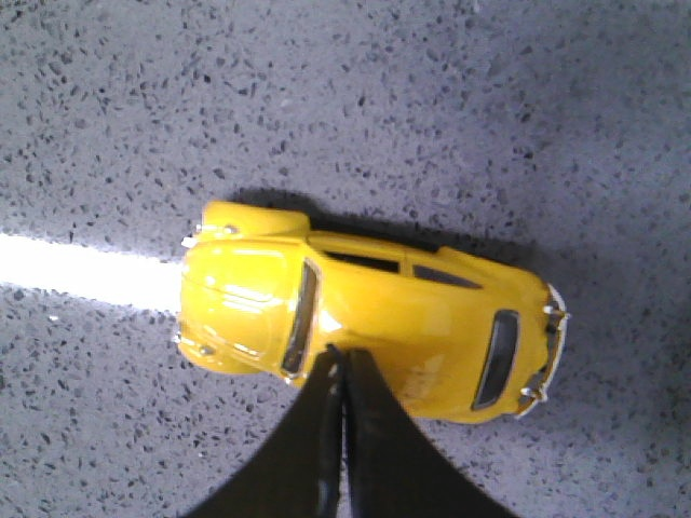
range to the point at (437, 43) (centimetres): 16
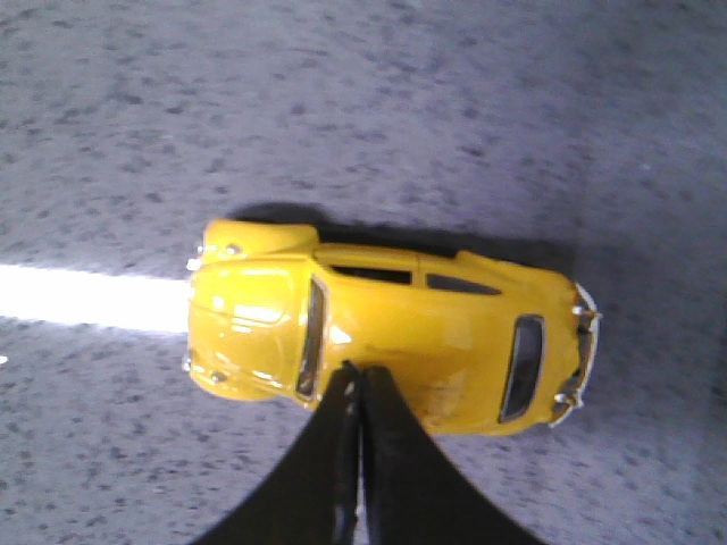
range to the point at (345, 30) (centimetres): 16
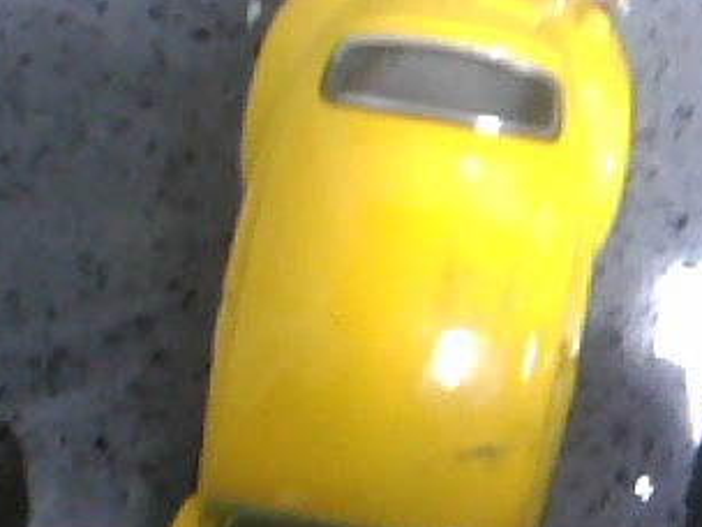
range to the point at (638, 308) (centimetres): 15
